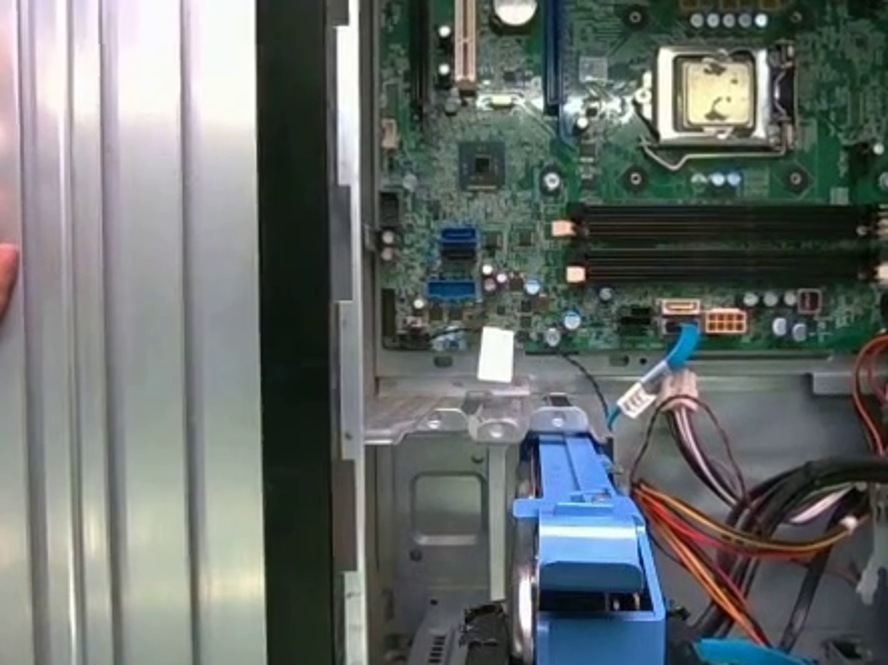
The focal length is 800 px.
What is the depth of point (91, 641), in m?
0.390
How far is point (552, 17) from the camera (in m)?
0.364
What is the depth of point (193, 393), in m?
0.388
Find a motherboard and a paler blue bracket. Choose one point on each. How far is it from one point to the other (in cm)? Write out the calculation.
Motherboard: at (638, 47), depth ≈ 36.7 cm
Paler blue bracket: at (598, 653), depth ≈ 12.4 cm
Offset across the image ≈ 19.0 cm
Depth offset = 36.7 - 12.4 = 24.3 cm
Straight-line distance = sqrt(offset across the image^2 + depth offset^2) = sqrt(19.0^2 + 24.3^2) = 30.8 cm
